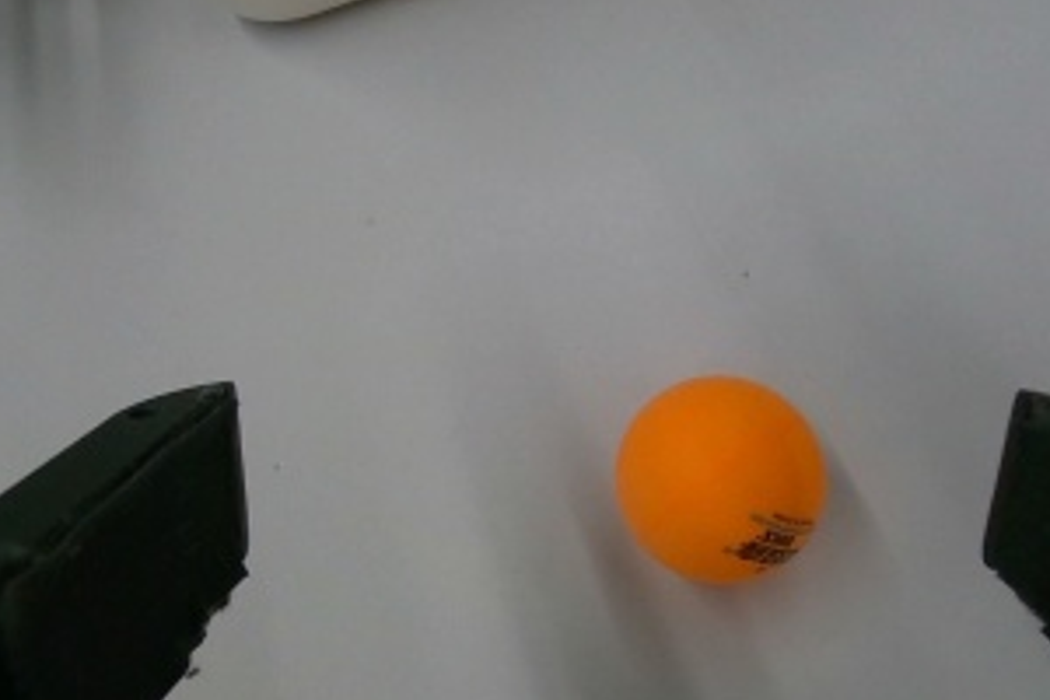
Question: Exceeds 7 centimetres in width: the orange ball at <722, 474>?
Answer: No

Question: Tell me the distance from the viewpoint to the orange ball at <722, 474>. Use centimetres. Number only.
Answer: 13.6

